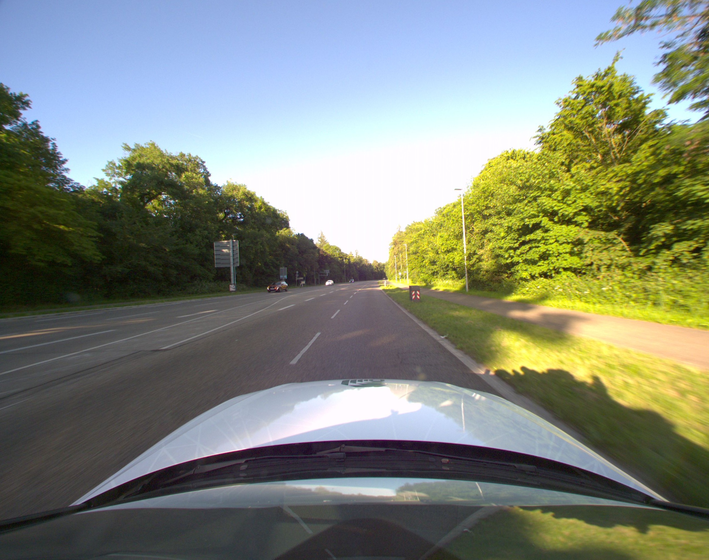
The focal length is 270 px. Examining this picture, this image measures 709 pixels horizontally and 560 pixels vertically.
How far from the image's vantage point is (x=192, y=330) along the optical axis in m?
8.47

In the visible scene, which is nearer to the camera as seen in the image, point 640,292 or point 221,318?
point 640,292

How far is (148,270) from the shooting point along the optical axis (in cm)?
2286

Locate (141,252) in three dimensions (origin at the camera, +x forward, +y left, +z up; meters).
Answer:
(24.23, 19.88, 2.34)

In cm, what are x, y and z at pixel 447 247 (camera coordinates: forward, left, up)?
(2353, -781, 271)

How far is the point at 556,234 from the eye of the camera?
13.0m

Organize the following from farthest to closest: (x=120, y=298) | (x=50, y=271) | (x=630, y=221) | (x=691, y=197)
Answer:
1. (x=120, y=298)
2. (x=50, y=271)
3. (x=630, y=221)
4. (x=691, y=197)

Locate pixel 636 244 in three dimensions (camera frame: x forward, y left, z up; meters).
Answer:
(11.38, -11.91, 1.43)

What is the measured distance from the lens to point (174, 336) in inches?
307

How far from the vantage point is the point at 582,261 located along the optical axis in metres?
11.7

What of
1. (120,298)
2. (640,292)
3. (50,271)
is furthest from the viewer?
(120,298)

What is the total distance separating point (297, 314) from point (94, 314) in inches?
468

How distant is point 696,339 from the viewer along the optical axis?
17.7 feet

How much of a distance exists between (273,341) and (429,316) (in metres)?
5.80

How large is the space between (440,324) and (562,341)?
315 cm

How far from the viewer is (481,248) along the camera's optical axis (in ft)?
72.0

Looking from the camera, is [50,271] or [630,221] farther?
[50,271]

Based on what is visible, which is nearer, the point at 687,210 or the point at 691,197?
the point at 691,197

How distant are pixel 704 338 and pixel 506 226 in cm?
1169

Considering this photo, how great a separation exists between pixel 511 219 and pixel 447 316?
9347 millimetres

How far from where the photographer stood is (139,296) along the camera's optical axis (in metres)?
24.3

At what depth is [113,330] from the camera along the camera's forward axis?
8937mm

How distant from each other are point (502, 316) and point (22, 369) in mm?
12073
